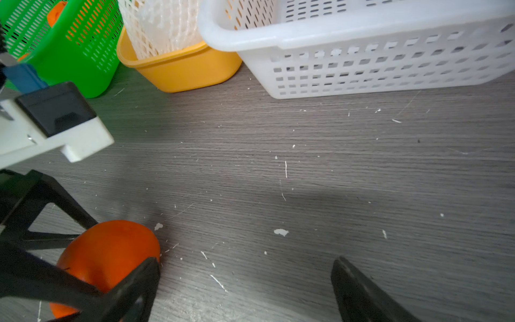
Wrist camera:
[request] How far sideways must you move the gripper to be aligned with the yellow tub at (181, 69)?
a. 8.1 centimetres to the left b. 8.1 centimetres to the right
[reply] a. 8.1 centimetres to the left
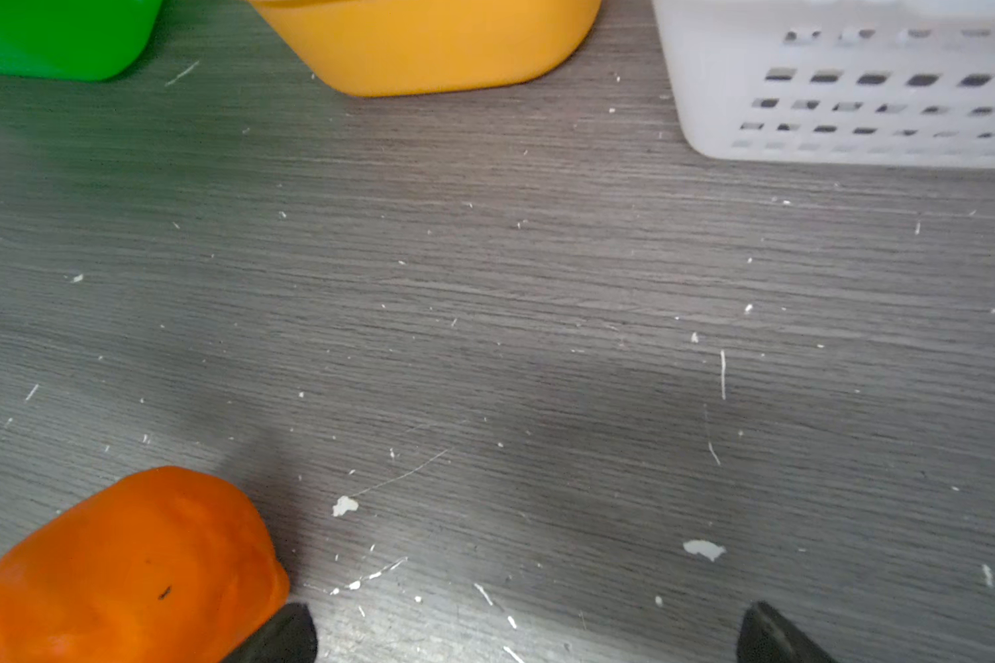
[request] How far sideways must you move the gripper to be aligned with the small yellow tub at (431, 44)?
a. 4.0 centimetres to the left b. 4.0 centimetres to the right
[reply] a. 4.0 centimetres to the left
